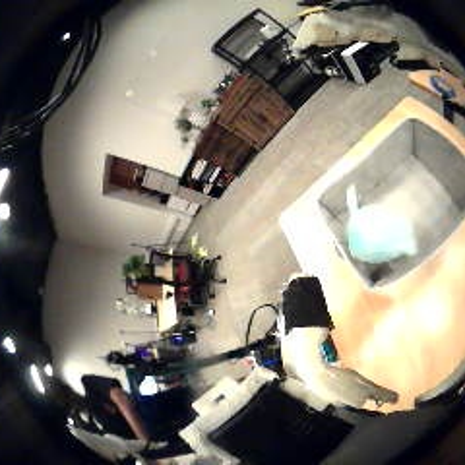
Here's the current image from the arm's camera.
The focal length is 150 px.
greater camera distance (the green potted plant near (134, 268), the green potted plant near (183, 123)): the green potted plant near (134, 268)
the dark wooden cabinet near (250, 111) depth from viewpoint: 153.2 cm
